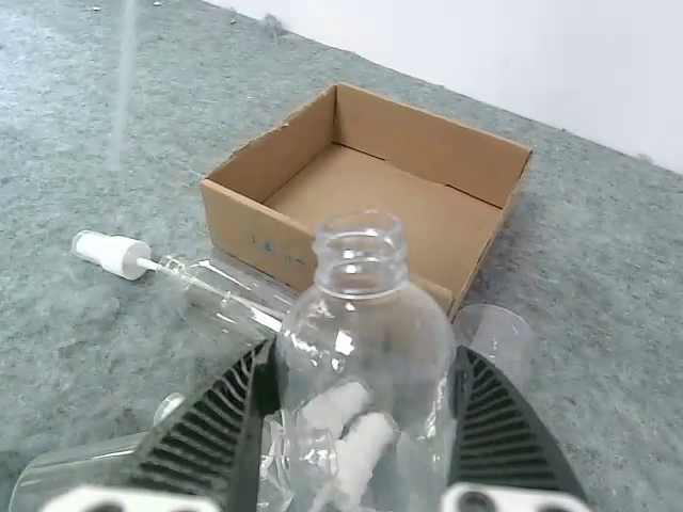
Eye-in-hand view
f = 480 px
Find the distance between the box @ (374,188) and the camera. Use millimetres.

361 millimetres.

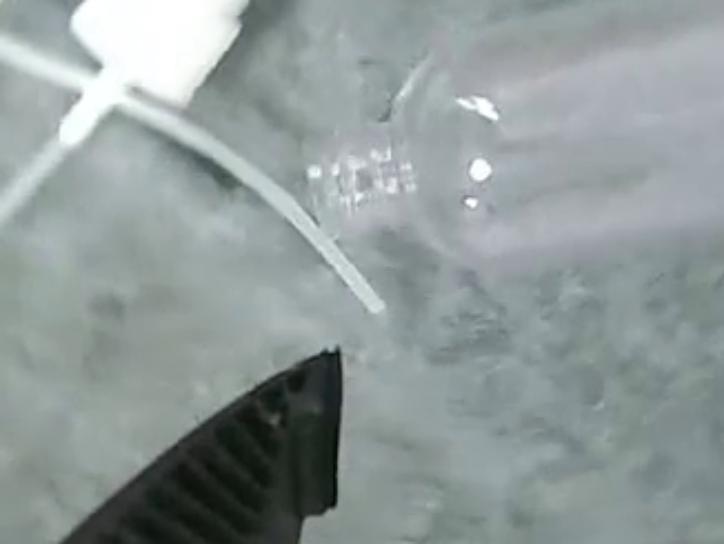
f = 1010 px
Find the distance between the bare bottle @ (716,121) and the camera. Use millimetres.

185 millimetres.

